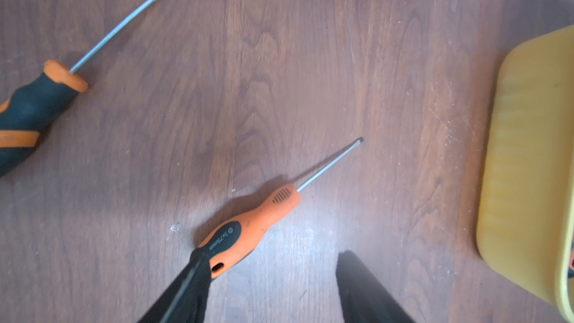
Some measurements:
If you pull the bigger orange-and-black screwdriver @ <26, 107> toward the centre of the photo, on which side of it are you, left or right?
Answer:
Right
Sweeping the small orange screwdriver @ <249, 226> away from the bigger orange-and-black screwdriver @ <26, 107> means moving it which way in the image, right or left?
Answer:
Right
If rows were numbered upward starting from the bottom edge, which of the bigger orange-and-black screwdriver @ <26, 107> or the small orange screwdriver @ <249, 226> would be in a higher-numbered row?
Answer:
The bigger orange-and-black screwdriver
